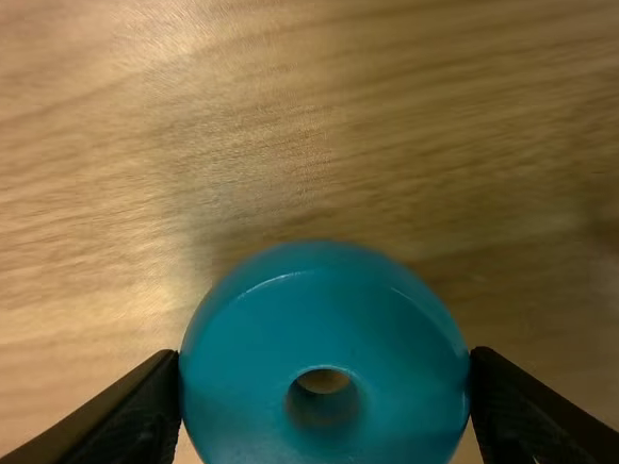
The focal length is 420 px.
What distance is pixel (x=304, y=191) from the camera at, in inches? 4.1
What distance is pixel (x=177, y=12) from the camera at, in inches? 3.7
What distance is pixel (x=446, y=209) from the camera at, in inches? 4.1
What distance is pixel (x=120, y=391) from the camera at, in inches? 2.7
